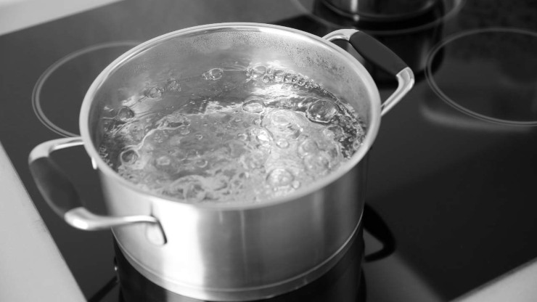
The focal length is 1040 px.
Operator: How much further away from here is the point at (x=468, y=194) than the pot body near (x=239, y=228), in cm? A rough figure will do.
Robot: 15 cm
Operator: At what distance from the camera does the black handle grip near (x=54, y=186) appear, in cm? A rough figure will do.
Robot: 74 cm
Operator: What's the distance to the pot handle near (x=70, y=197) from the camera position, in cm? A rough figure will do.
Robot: 73 cm
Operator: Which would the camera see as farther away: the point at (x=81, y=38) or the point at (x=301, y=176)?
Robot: The point at (x=81, y=38)
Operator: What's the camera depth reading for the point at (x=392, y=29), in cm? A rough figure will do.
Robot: 108 cm
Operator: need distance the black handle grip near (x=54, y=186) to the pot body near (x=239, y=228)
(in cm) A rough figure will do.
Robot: 14 cm
